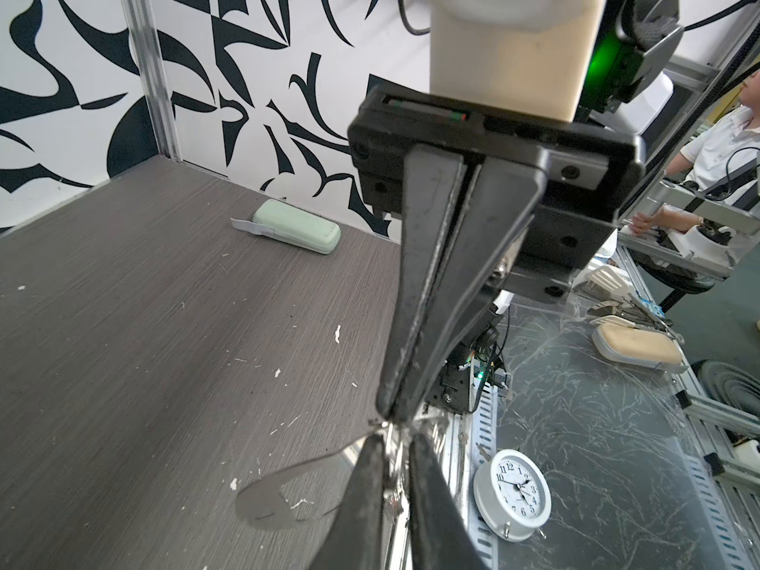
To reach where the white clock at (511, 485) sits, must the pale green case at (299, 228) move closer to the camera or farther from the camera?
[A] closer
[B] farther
A
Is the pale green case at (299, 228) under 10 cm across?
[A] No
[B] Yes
B
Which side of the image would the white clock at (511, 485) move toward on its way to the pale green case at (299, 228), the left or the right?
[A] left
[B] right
A
